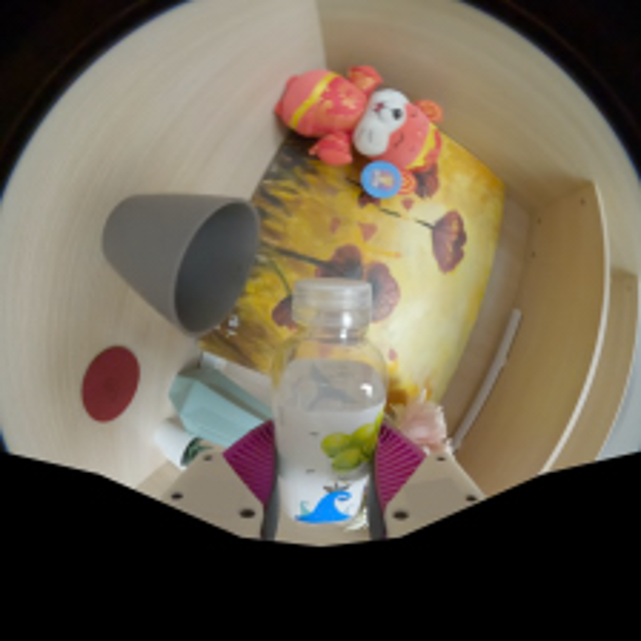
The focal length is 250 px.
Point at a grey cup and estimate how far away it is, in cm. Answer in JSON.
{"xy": [190, 256], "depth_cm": 17.7}
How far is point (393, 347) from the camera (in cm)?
35.5
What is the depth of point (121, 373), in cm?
18.8
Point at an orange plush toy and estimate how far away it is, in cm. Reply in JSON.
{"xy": [341, 113], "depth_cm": 22.1}
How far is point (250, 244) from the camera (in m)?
0.17
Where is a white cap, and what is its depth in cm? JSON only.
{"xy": [324, 301], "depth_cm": 10.5}
